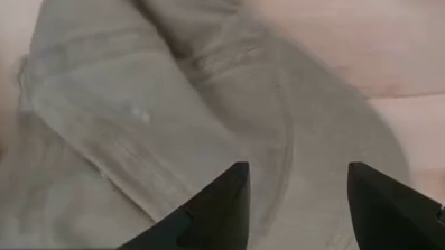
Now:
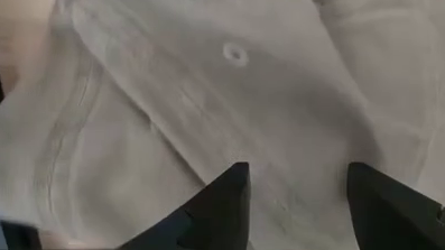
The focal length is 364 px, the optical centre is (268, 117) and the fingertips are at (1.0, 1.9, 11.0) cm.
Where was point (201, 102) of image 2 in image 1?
[133, 150]
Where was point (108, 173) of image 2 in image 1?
[74, 213]
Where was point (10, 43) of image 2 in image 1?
out of view
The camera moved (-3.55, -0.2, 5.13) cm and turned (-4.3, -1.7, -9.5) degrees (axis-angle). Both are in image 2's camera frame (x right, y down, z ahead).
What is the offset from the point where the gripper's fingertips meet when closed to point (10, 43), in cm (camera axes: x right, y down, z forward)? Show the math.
In image 1: out of view, so can't triangulate
Estimated depth ≈ 15.6 cm
Right of the camera = (x - centre x) · depth / focal length = (10 - 268) · 15.6 / 364 = -11.1 cm
Down from the camera = (y - centre y) · depth / focal length = (43 - 117) · 15.6 / 364 = -3.2 cm
From the fingertips = (right, down, depth) - fingertips = (-11.1, -3.2, 15.6) - (1.0, 1.9, 11.0) = (-12.1, -5.1, 4.6) cm
Between the fingers? no
